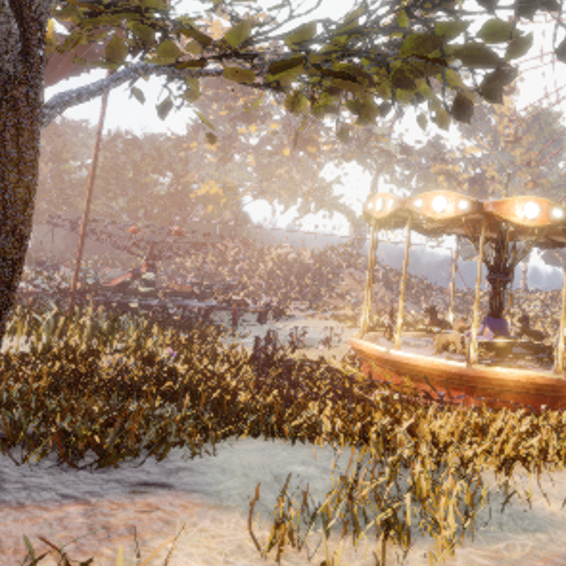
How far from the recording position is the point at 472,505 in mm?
5175

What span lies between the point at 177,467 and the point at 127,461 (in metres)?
0.44

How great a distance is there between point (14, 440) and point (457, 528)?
378 centimetres

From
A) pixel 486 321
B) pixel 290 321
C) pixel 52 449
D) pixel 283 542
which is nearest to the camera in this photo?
pixel 283 542

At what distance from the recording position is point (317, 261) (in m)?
61.6

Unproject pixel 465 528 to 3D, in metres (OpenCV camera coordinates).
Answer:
(1.44, 1.86, 4.82)

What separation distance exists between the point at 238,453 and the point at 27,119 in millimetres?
4666

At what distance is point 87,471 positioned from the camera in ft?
18.7

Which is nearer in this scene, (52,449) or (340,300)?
(52,449)

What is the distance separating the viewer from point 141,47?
13.6 feet

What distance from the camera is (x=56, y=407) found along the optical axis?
7.37 meters

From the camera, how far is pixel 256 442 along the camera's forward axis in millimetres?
7187

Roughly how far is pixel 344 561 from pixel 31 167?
319cm

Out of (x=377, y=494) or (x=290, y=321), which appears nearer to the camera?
(x=377, y=494)

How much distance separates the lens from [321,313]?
44.4 metres

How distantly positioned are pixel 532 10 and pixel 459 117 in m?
0.93

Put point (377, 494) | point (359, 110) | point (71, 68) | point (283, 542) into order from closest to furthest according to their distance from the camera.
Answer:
point (359, 110)
point (283, 542)
point (377, 494)
point (71, 68)

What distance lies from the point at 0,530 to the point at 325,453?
123 inches

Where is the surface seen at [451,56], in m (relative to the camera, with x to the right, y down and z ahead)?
(0.96, -1.29, 3.24)

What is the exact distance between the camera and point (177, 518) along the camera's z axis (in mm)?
4846

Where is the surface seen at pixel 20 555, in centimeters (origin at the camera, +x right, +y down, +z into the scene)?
(-147, 155, 420)

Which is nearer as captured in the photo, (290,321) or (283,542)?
(283,542)

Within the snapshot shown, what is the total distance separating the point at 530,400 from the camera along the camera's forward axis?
13.1 metres
